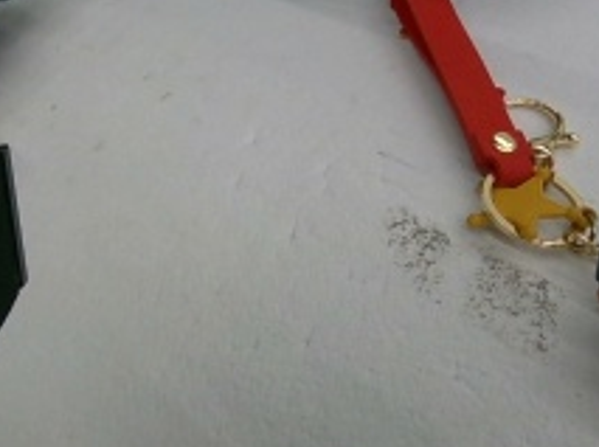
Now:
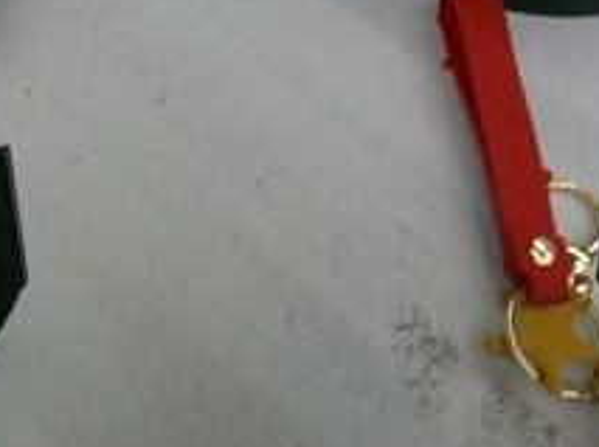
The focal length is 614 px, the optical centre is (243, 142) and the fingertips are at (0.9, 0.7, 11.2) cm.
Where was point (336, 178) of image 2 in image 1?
[320, 127]
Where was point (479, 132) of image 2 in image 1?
[436, 71]
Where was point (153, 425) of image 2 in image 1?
[182, 330]
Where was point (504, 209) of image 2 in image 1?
[465, 117]
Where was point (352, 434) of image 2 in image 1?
[362, 312]
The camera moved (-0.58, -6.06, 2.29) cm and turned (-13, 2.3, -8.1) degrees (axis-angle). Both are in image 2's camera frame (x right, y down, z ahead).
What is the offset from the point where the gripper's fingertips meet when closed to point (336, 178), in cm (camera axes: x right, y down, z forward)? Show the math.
Same point in image 1: (320, 127)
Lens distortion: small
Corrected for the turn = (320, 127) rotated by (13, -2.3, 8.1) degrees = (308, -5)
Disparity in y = -5 - 178 = -183 px
Pixels from centre = -5 - 142 = -147 px
Depth = (focal length * move down - pixels from centre * move ahead) / disparity = (614 * (-6.06) - (-147) * 2.29) / (-183) = (-3720.84 - (-336.63)) / (-183) = -3384.21 / (-183) = 18.5 cm
Right of the camera = (x - centre x) * depth / focal length = (336 - 243) * 18.5 / 614 = 2.8 cm
Down from the camera = (y - centre y) * depth / focal length = (178 - 142) * 18.5 / 614 = 1.1 cm
Offset = (right, down, depth) - fingertips = (2.8, 1.1, 18.5) - (0.9, 0.7, 11.2) = (1.9, 0.4, 7.3) cm
Would the fingertips close on that exact spot? no
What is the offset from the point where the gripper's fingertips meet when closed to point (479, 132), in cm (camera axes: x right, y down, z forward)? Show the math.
Same point in image 1: (436, 71)
Lens distortion: small
Corrected for the turn = (436, 71) rotated by (13, -2.3, 8.1) degrees = (436, -46)
Disparity in y = -46 - 132 = -178 px
Pixels from centre = -46 - 142 = -188 px
Depth = (focal length * move down - pixels from centre * move ahead) / disparity = (614 * (-6.06) - (-188) * 2.29) / (-178) = (-3720.84 - (-430.52)) / (-178) = -3290.32 / (-178) = 18.5 cm
Right of the camera = (x - centre x) * depth / focal length = (479 - 243) * 18.5 / 614 = 7.1 cm
Down from the camera = (y - centre y) * depth / focal length = (132 - 142) * 18.5 / 614 = -0.3 cm
Offset = (right, down, depth) - fingertips = (7.1, -0.3, 18.5) - (0.9, 0.7, 11.2) = (6.2, -1.0, 7.3) cm
Would the fingertips close on that exact spot? no
